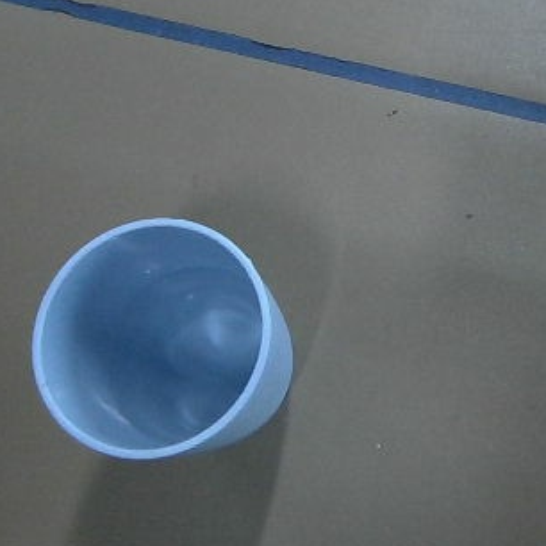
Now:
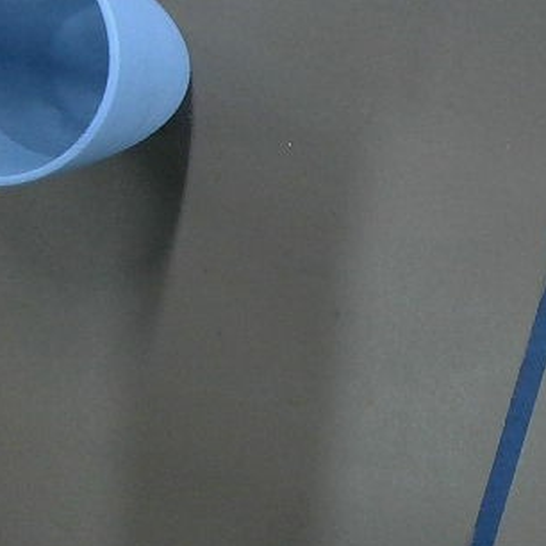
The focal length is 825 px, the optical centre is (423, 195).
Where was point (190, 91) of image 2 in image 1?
[288, 394]
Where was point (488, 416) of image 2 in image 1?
out of view
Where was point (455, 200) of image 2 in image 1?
[540, 502]
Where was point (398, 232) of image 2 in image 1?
[484, 536]
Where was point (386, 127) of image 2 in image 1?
[471, 428]
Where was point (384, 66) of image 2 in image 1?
[468, 370]
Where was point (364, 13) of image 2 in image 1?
[450, 322]
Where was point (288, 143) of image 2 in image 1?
[377, 444]
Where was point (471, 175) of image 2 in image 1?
out of view
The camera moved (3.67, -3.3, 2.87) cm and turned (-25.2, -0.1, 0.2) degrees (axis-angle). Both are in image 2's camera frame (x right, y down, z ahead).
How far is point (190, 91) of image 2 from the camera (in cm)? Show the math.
In image 1: (288, 394)
Lens distortion: small
Corrected for the turn = (288, 394) rotated by (25.2, 0.1, -0.2) degrees = (291, 26)
Parallax in x = 291 - 190 = 101 px
Pixels from centre = 291 - 423 = -132 px
Depth = (focal length * move right - pixels from centre * move ahead) / parallax = (825 * 3.67 - (-132) * 2.87) / 101 = (3027.75 - (-378.84)) / 101 = 3406.59 / 101 = 33.7 cm
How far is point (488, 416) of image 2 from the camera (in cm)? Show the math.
In image 1: out of view, so can't triangulate
Depth ≈ 35.0 cm
